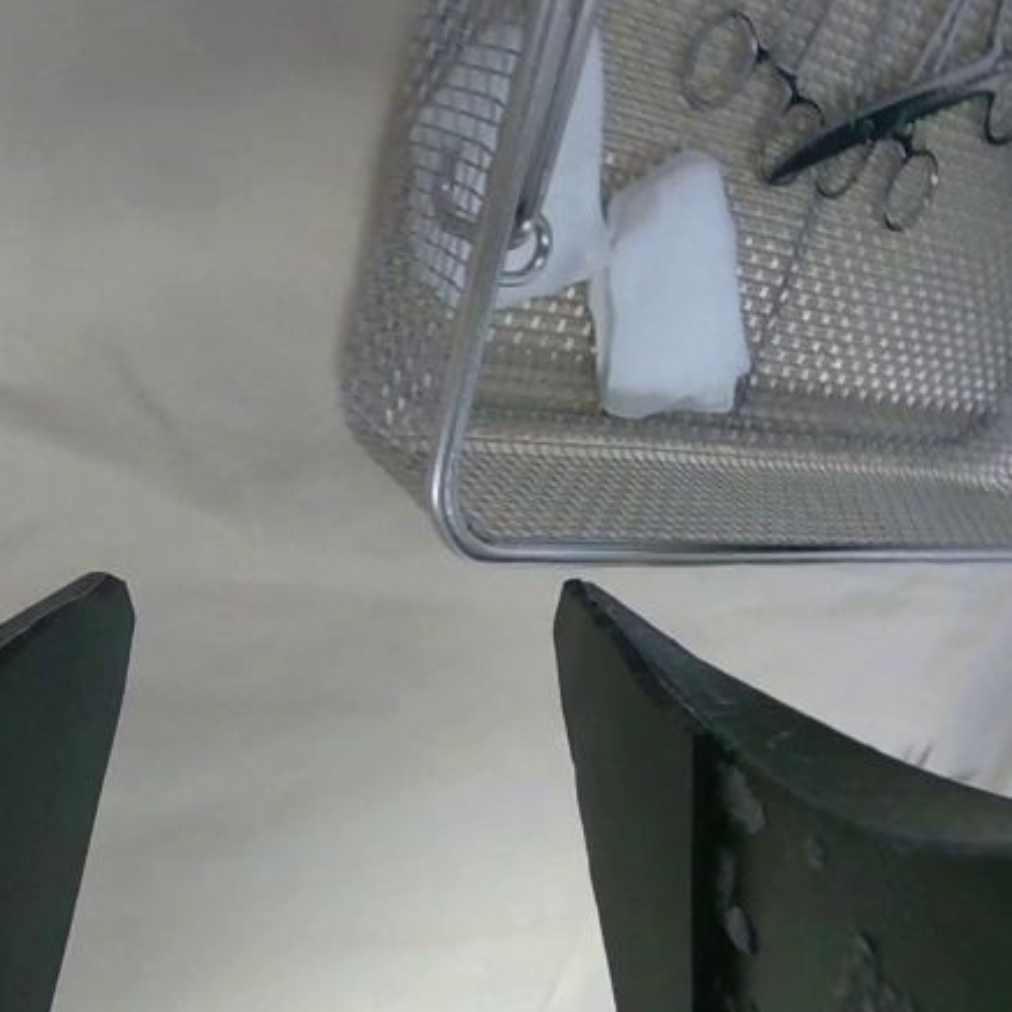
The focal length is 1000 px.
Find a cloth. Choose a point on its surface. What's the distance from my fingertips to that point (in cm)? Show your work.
Where the fingertips would meet: at (338, 596), depth ≈ 14.9 cm
Cloth: at (665, 297), depth ≈ 29.6 cm
Ahead = object depth - fingertip depth = 29.6 - 14.9 = 14.7 cm
Right of the fingertips ≈ 9.1 cm
Down from the fingertips ≈ -7.1 cm
Distance = sqrt(ahead^2 + right^2 + down^2) = sqrt(14.7^2 + 9.1^2 + (-7.1)^2) = 18.7 cm
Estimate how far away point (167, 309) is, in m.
0.247
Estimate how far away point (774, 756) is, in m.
0.082
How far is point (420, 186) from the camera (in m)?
0.232
